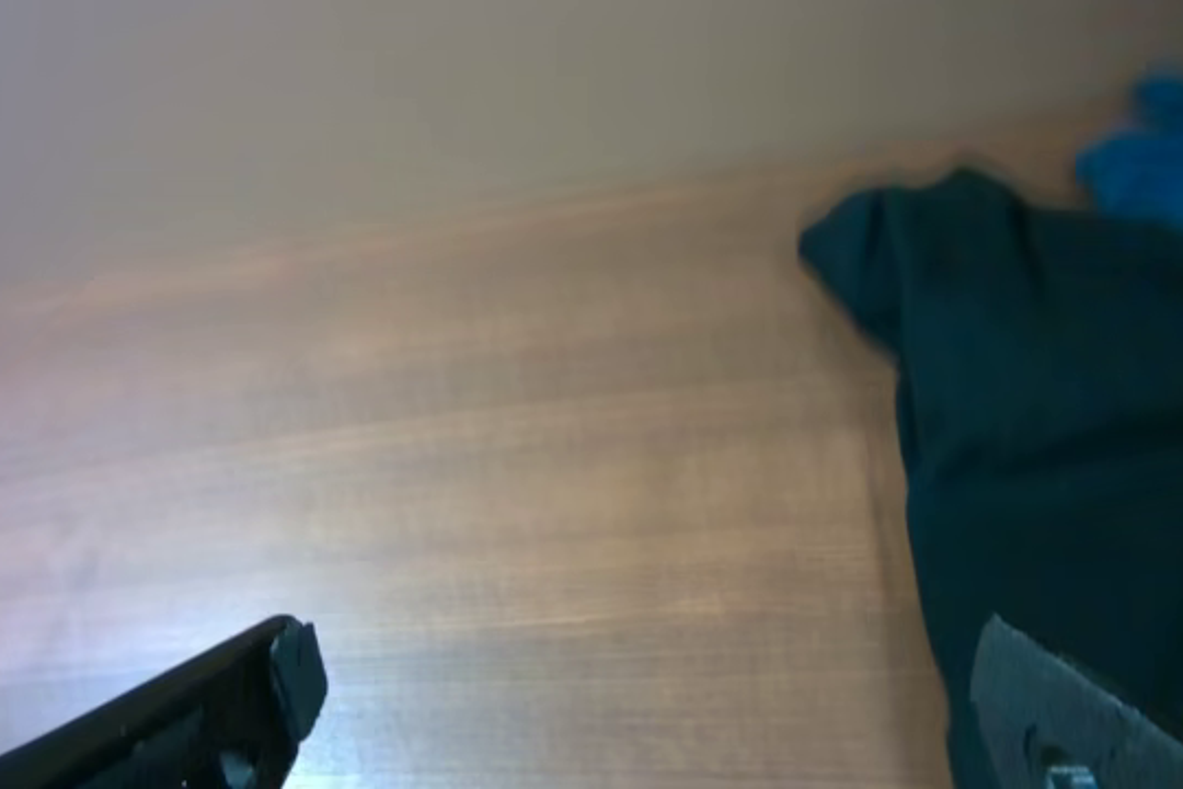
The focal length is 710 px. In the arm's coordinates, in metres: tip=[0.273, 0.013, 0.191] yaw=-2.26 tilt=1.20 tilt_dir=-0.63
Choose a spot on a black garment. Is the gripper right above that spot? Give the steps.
Black garment: at (1124, 351)
Spot straight below the gripper: below the picture
Gap right in the picture: about 0.200 m
Gap up in the picture: about 0.207 m
Picture right, in the arm's axes = (cos(yaw), sin(yaw)) = (cos(-2.26), sin(-2.26)) = (-0.636, -0.772)
Picture up, in the arm's axes = (-sin(yaw), cos(yaw)) = (0.772, -0.636)
Move = gap right * picture right + gap up * picture up = 0.200 * (-0.636, -0.772) + 0.207 * (0.772, -0.636) = (0.033, -0.286) m
Goal = tip + move = (0.273, 0.013) + (0.033, -0.286) = (0.306, -0.273) m
Length of the move = sqrt(0.033^2 + (-0.286)^2) = 0.288 m
Lined up (within 0.02 m)? 0.288 >= 0.02, so no
